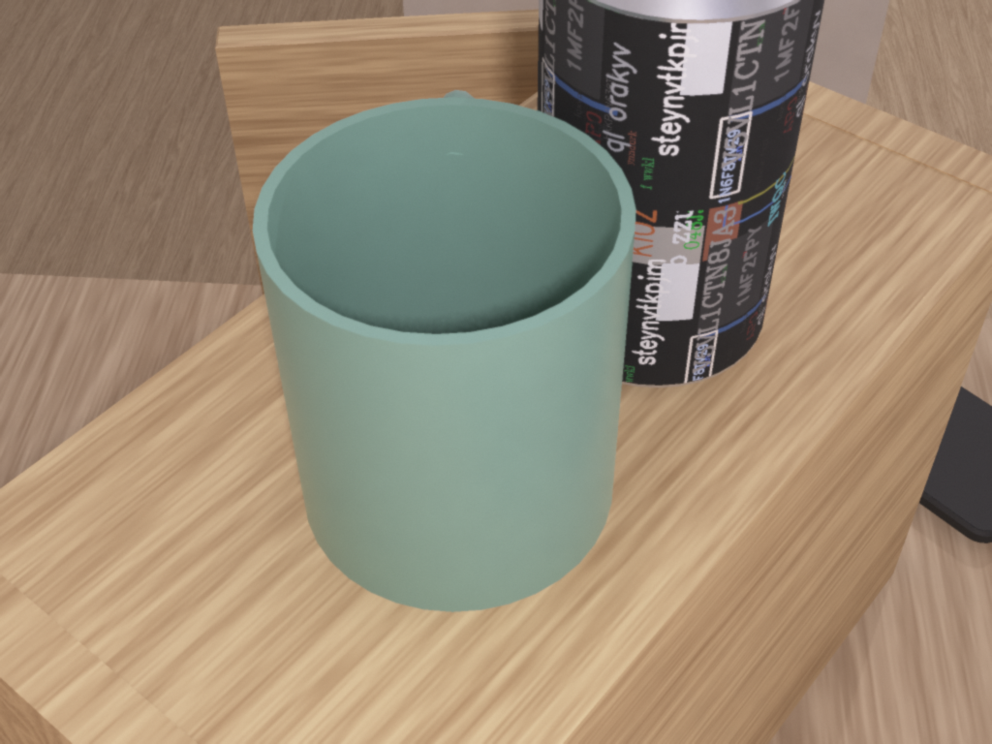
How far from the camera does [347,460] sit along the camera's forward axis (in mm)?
285

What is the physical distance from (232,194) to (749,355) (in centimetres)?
178.8

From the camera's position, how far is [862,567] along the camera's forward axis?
50.4cm

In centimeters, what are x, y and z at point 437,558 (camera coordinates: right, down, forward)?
(-1.3, 4.2, 30.1)

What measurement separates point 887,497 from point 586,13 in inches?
10.09

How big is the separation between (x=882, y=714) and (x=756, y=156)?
305 mm

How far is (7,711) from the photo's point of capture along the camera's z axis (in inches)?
12.96

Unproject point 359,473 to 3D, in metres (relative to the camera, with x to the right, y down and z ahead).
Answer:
(-0.029, 0.022, 0.286)

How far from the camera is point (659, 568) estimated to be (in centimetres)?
32.4

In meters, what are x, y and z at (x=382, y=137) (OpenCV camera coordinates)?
(-0.026, -0.054, 0.305)

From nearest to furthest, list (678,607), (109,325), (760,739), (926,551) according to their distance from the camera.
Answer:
(678,607) < (760,739) < (926,551) < (109,325)

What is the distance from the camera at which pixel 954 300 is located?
407 mm

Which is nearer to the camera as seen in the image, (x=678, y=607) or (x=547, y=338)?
(x=547, y=338)

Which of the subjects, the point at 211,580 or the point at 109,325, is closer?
the point at 211,580

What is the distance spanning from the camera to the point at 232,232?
2.011 metres

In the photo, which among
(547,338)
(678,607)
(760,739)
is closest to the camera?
(547,338)

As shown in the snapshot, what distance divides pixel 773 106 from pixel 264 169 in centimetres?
27.5

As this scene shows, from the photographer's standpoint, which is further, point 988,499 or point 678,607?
point 988,499

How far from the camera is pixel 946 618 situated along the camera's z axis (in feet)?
1.839

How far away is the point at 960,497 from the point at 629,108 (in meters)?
0.366

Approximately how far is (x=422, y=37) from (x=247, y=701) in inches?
10.85

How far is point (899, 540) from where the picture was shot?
546 mm

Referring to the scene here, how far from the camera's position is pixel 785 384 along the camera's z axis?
36.6 centimetres
